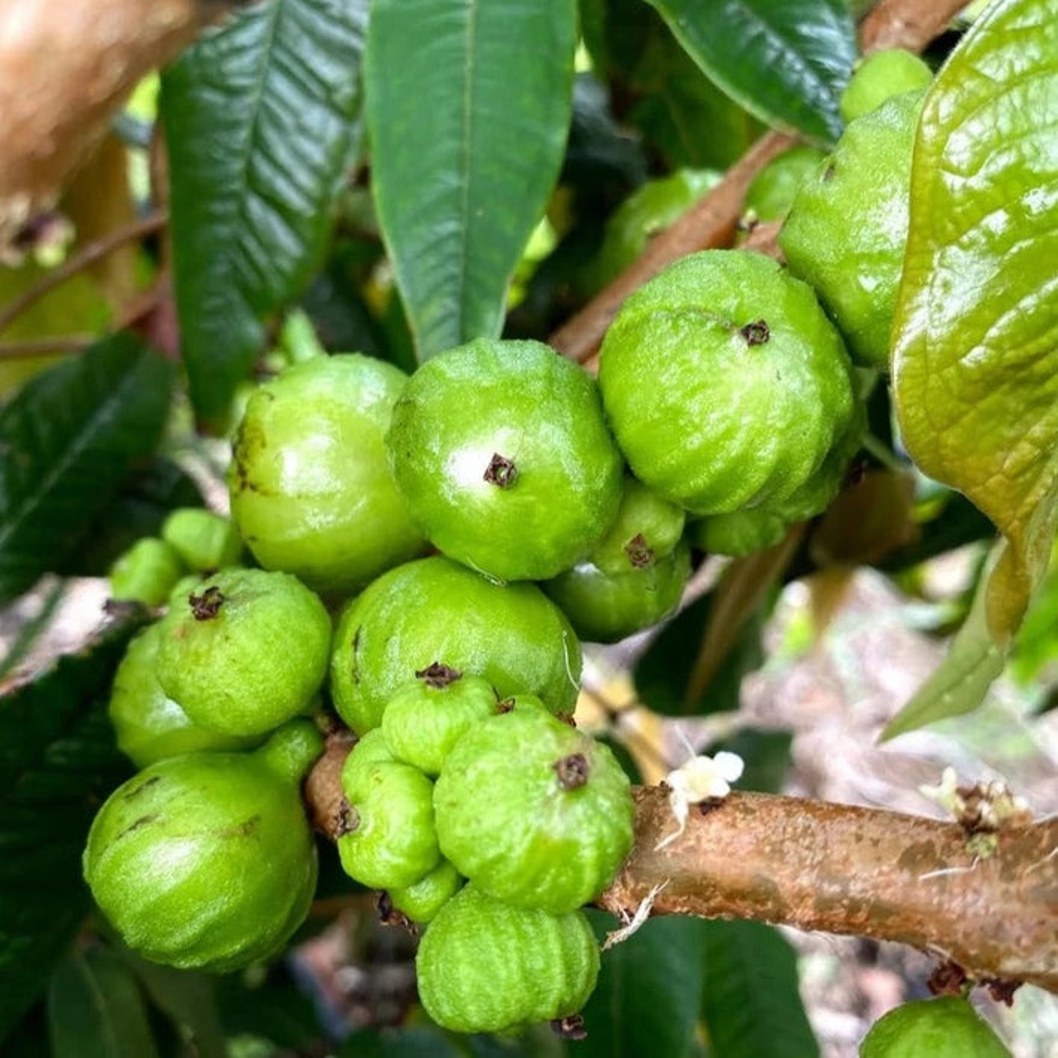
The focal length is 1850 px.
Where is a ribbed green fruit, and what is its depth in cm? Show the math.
Position in the image: (724, 381)
Opposite edges: (703, 252), (745, 506)
Apparent size = √((745 - 703)² + (506 - 252)²) = 257 px
Real size ≈ 2.8 cm
Distance from the camera = focal length · real size / apparent size = 1850 · 2.8 / 257 = 20.2 cm
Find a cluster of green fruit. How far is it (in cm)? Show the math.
Position in the image: (458, 618)
Opposite edges: (145, 954), (913, 111)
Apparent size = √((913 - 145)² + (954 - 111)²) = 1140 px
Real size ≈ 12.6 cm
Distance from the camera = focal length · real size / apparent size = 1850 · 12.6 / 1140 = 20.4 cm
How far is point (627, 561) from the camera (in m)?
0.215
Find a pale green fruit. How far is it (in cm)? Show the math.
Position in the image: (209, 855)
Opposite edges: (123, 939), (320, 745)
Apparent size = √((320 - 123)² + (939 - 745)²) = 276 px
Real size ≈ 3.1 cm
Distance from the camera = focal length · real size / apparent size = 1850 · 3.1 / 276 = 20.8 cm
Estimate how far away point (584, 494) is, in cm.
20.3
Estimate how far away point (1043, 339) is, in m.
0.192
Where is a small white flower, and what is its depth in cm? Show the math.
Position in the image: (699, 785)
Opposite edges: (654, 846), (731, 754)
Apparent size = √((731 - 654)² + (846 - 754)²) = 120 px
Real size ≈ 1.3 cm
Distance from the camera = focal length · real size / apparent size = 1850 · 1.3 / 120 = 20.0 cm
